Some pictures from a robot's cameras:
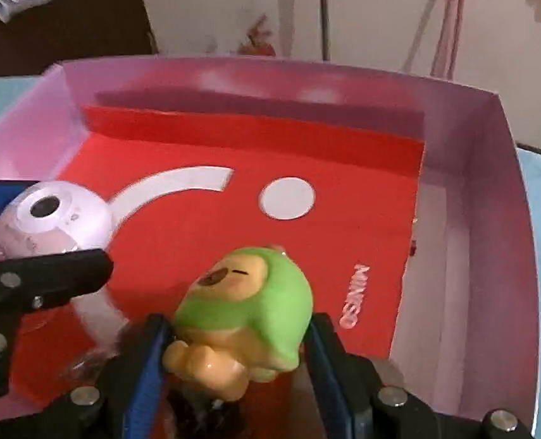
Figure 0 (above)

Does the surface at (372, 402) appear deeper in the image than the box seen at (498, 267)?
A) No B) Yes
A) No
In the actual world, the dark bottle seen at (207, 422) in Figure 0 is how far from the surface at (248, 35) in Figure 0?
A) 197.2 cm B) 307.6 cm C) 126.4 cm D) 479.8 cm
C) 126.4 cm
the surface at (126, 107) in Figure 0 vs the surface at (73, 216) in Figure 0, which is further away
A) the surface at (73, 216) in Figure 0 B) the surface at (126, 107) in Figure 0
B) the surface at (126, 107) in Figure 0
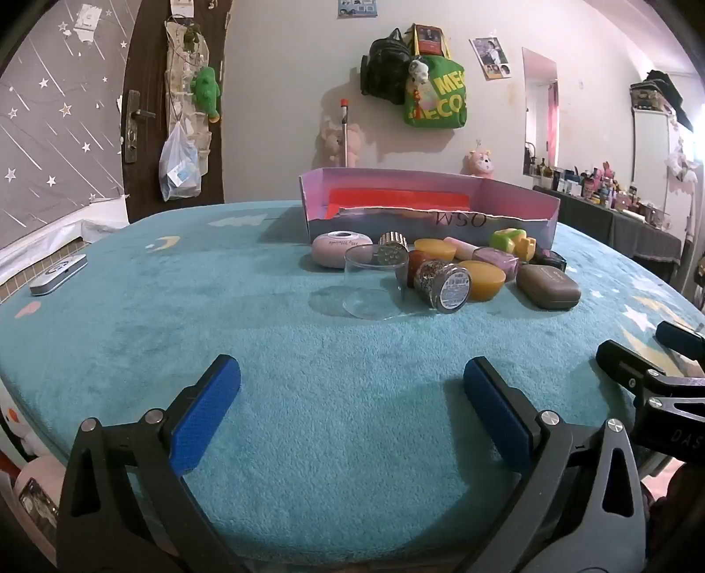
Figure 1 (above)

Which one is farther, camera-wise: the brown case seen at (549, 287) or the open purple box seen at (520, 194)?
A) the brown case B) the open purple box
B) the open purple box
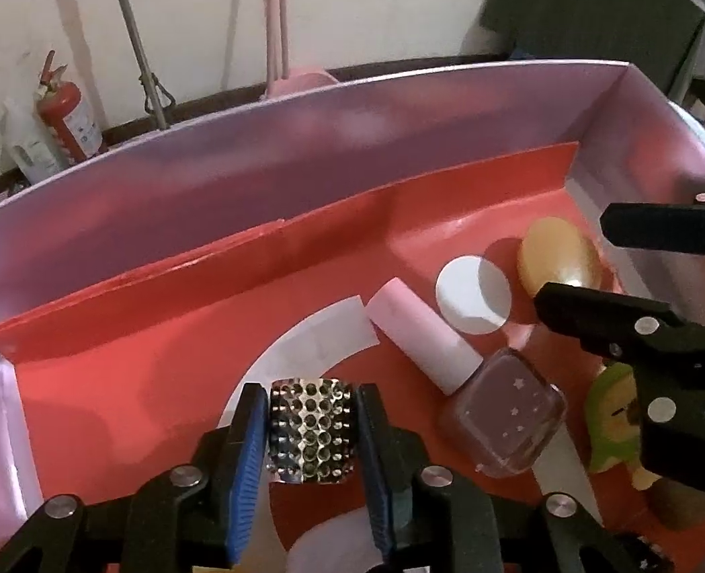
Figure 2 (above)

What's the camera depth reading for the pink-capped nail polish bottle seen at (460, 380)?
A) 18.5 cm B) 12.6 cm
B) 12.6 cm
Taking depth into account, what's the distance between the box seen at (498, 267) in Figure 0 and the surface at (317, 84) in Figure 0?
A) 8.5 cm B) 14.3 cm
B) 14.3 cm
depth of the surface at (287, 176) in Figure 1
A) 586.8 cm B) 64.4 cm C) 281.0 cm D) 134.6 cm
D) 134.6 cm
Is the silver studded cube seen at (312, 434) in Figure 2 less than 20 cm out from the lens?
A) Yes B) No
A) Yes
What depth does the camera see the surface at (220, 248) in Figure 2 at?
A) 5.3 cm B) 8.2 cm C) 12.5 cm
C) 12.5 cm
